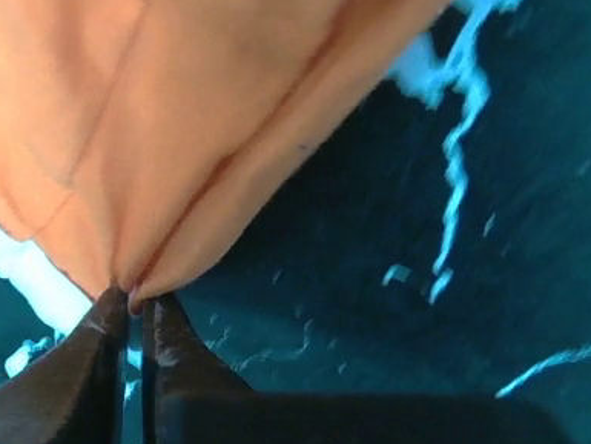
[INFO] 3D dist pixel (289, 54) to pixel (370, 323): 60 mm
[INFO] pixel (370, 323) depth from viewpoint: 139 mm
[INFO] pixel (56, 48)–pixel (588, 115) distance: 85 mm
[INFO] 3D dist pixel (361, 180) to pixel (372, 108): 14 mm
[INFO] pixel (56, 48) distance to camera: 114 mm
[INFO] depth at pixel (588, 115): 98 mm
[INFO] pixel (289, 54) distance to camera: 105 mm
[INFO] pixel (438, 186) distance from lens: 114 mm
